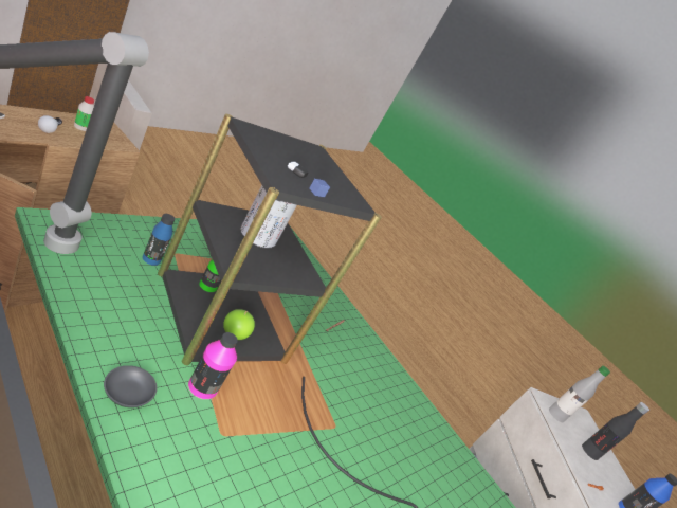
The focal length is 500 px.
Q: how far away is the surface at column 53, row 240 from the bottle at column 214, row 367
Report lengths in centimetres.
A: 47.2 cm.
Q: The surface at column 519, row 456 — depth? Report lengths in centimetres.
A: 162.3 cm.
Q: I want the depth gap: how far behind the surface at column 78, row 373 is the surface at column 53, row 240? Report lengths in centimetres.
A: 18.4 cm.
